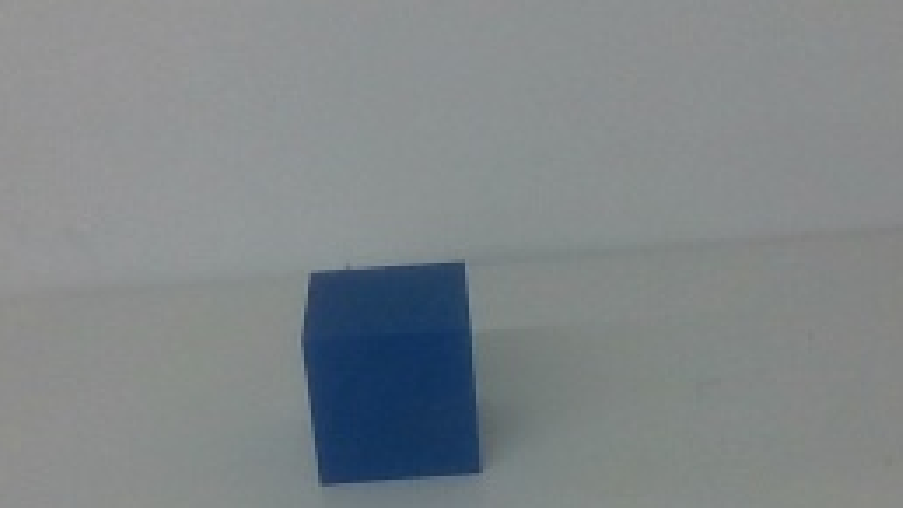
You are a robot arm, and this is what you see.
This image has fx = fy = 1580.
Please work out how wide the blue cube is.
Roughly 5 centimeters

Can you tell how far the blue cube is from the camera?
Roughly 47 centimeters

